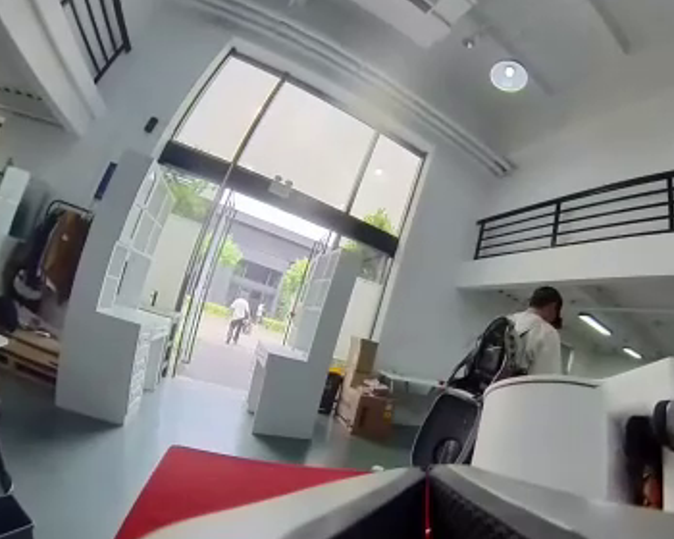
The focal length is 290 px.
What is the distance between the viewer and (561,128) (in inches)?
127.82

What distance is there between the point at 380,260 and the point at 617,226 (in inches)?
112.21

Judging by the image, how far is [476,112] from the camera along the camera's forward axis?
4046 millimetres

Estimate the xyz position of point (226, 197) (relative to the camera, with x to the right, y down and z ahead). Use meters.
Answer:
(-1.287, -0.845, 3.458)

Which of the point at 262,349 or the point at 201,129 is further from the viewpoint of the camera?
the point at 201,129

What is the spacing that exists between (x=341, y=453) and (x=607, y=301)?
369.0 cm

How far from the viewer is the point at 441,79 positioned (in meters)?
3.740

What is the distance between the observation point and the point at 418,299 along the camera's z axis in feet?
12.170

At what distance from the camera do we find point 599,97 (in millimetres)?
2663

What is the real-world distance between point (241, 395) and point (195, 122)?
313.1cm

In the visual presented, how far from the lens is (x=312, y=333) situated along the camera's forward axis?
8.034ft

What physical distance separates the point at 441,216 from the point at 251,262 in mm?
2607

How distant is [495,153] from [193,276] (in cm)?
440.7

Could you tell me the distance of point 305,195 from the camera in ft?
11.970

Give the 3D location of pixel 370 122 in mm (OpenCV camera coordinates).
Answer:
(394, -2075, 3988)

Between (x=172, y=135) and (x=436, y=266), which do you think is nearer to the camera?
(x=172, y=135)

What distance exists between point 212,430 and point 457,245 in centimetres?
371.4

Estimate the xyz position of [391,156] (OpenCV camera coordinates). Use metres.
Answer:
(0.720, -1.618, 4.062)

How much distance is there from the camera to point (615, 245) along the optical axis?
2050mm

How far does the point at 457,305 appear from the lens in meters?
3.882

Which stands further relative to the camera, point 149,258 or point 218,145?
point 218,145
